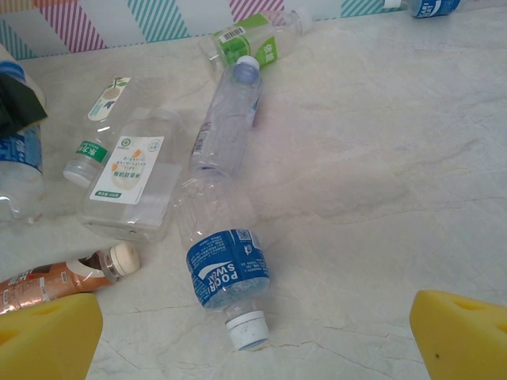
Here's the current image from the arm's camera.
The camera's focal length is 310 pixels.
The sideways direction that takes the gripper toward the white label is left.
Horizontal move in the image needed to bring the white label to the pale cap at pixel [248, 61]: right.
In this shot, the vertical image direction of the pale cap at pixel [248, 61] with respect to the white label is up.
